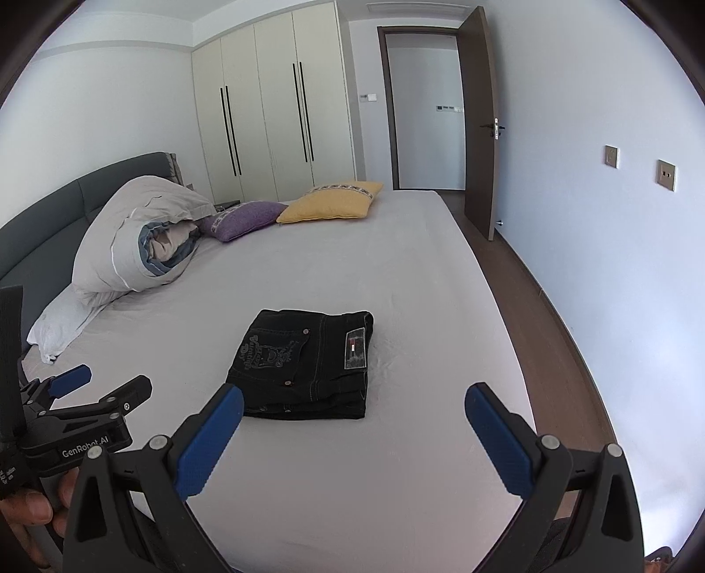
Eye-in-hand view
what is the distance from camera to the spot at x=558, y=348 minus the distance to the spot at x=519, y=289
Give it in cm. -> -44.2
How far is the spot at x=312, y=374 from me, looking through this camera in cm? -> 43.4
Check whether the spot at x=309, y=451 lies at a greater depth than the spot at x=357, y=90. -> No.
